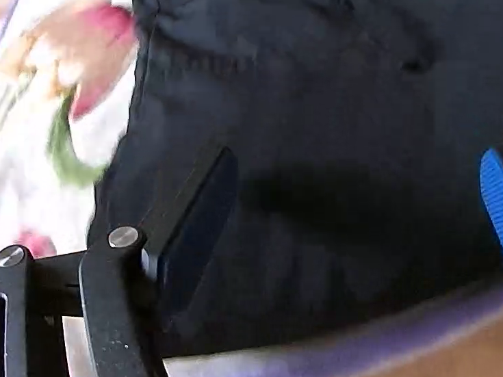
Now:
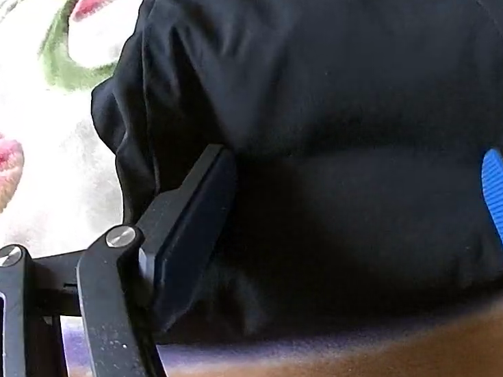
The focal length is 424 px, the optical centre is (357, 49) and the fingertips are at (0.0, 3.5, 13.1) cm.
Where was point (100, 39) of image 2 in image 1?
[100, 138]
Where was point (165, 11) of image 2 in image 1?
[151, 111]
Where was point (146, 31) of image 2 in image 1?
[137, 131]
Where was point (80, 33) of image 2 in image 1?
[80, 132]
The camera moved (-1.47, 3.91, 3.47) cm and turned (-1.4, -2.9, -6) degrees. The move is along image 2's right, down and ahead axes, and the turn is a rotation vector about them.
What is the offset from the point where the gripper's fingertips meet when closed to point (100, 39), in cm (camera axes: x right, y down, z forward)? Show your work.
Match in image 1: (100, 138)
Lens distortion: too large to triangulate
Estimated depth ≈ 19.9 cm
Right of the camera ≈ -13.9 cm
Down from the camera ≈ -0.5 cm
From the fingertips = (right, down, depth) - fingertips = (-13.9, -0.5, 19.9) - (0.0, 3.5, 13.1) = (-13.9, -4.0, 6.8) cm
Between the fingers? no
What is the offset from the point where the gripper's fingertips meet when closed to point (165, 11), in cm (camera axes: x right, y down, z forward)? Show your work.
Match in image 1: (151, 111)
Lens distortion: too large to triangulate
Estimated depth ≈ 14.5 cm
Right of the camera ≈ -7.1 cm
Down from the camera ≈ -1.4 cm
From the fingertips = (right, down, depth) - fingertips = (-7.1, -1.4, 14.5) - (0.0, 3.5, 13.1) = (-7.1, -4.9, 1.4) cm
Between the fingers? no
